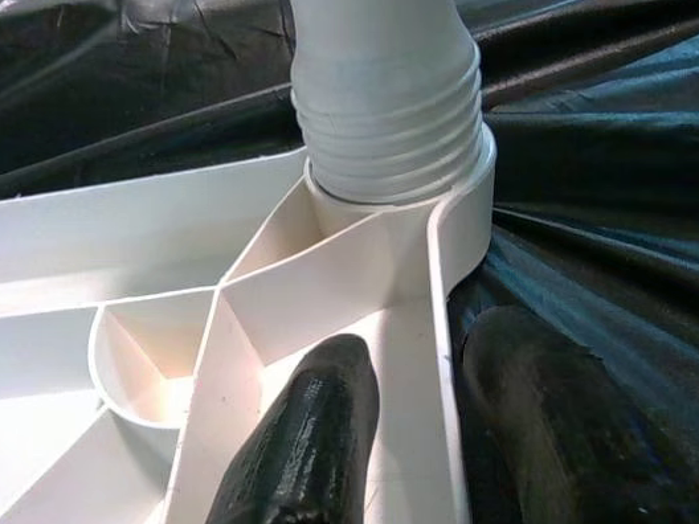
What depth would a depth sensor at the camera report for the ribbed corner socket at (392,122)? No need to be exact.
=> 13 centimetres.
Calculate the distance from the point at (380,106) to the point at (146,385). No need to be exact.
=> 11 centimetres.
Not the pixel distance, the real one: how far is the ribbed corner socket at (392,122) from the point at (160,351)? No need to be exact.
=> 10 centimetres.
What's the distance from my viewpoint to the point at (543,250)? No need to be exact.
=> 17 centimetres.
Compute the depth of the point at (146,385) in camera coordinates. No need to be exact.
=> 16 centimetres.
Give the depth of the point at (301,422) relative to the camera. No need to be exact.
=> 7 centimetres.
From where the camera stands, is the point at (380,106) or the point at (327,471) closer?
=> The point at (327,471).
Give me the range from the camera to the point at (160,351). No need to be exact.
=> 17 centimetres.
